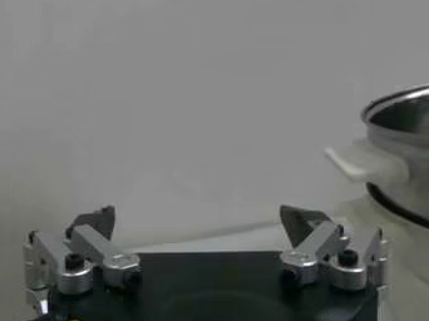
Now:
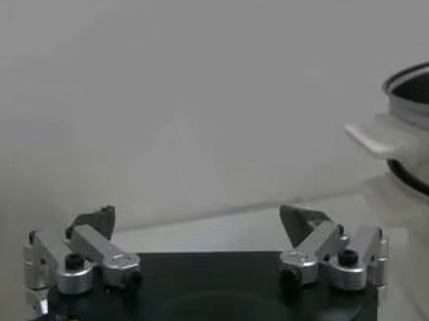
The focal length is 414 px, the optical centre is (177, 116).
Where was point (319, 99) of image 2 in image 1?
[308, 123]
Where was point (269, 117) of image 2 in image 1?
[260, 139]
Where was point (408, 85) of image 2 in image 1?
[385, 113]
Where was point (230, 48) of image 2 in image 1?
[222, 73]
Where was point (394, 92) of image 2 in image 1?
[371, 119]
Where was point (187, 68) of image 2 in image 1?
[181, 92]
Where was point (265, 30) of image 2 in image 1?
[256, 56]
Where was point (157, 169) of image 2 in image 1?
[151, 190]
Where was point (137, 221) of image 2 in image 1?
[131, 240]
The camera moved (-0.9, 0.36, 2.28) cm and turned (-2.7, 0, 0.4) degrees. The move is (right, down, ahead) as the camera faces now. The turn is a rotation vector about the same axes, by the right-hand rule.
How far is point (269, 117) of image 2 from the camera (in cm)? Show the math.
Match in image 1: (260, 139)
Lens distortion: small
With the camera's turn undone = (260, 139) rotated by (2.7, 0, -0.4) degrees = (260, 119)
Disparity in x = 260 − 269 = -9 px, too small to triangulate
Depth by eye ≈ 65.0 cm
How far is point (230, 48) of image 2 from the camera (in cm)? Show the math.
Match in image 1: (222, 73)
Lens distortion: small
With the camera's turn undone = (222, 73) rotated by (2.7, 0, -0.4) degrees = (222, 53)
Disparity in x = 222 − 230 = -8 px, too small to triangulate
Depth by eye ≈ 63.2 cm
